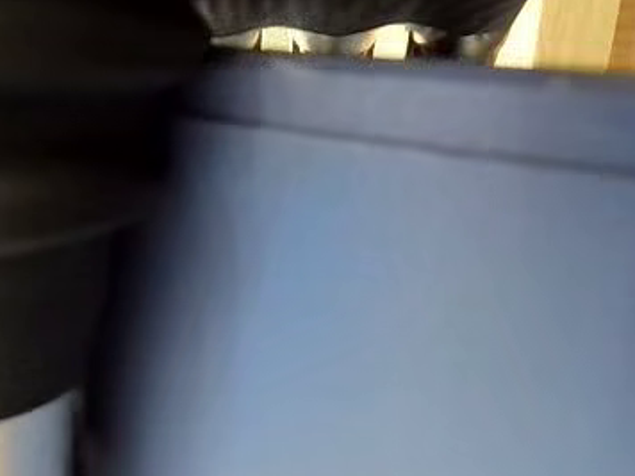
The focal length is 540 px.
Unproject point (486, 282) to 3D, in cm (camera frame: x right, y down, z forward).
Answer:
(1.9, 0.5, 6.5)

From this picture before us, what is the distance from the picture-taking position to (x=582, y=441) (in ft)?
0.206

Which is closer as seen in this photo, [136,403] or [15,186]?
[15,186]

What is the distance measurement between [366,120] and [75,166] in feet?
0.120

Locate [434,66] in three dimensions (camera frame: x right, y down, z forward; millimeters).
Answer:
(13, -19, 65)

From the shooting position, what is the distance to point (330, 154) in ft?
0.224

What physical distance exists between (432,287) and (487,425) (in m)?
0.018

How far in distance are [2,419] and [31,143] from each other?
0.134ft

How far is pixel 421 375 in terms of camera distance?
6.8 cm

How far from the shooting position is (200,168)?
0.072 m

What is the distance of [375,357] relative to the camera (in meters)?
0.070

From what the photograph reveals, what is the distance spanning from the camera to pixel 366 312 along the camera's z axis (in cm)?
7.0

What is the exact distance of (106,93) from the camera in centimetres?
6.5

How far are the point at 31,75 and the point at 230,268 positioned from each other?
0.034m

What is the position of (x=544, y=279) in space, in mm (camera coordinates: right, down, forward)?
(25, 5, 64)

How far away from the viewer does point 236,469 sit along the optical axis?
0.080 meters

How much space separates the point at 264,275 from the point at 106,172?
0.082ft

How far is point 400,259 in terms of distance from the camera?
6.8 centimetres

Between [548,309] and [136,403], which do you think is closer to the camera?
[548,309]
